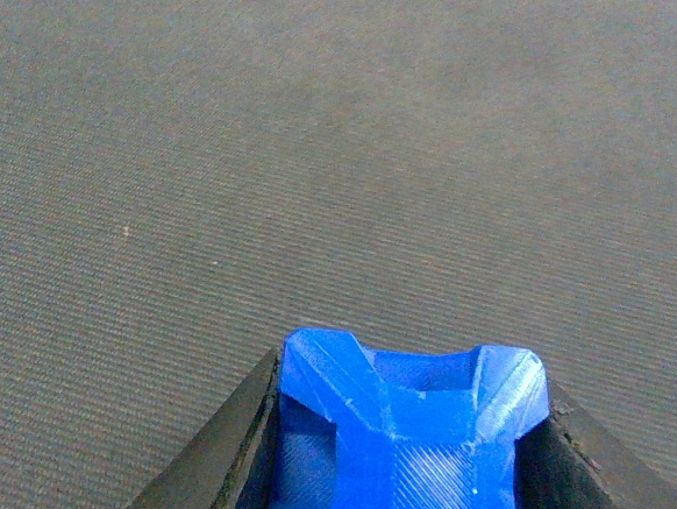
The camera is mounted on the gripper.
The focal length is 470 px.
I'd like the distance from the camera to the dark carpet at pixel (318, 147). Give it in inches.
The dark carpet at pixel (318, 147) sits about 8.6 inches away.
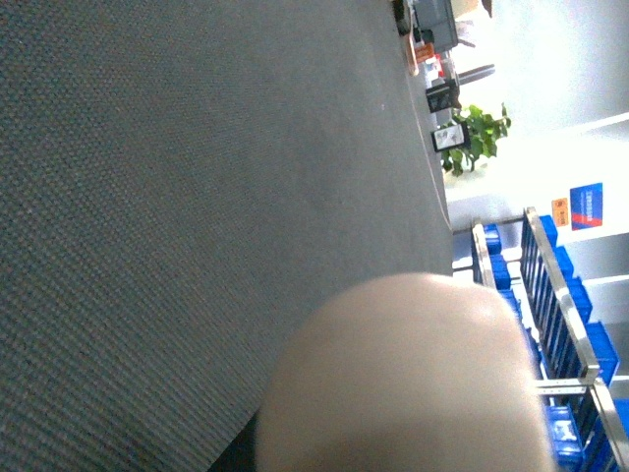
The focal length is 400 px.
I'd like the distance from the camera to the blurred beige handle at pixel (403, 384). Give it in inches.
The blurred beige handle at pixel (403, 384) sits about 2.7 inches away.
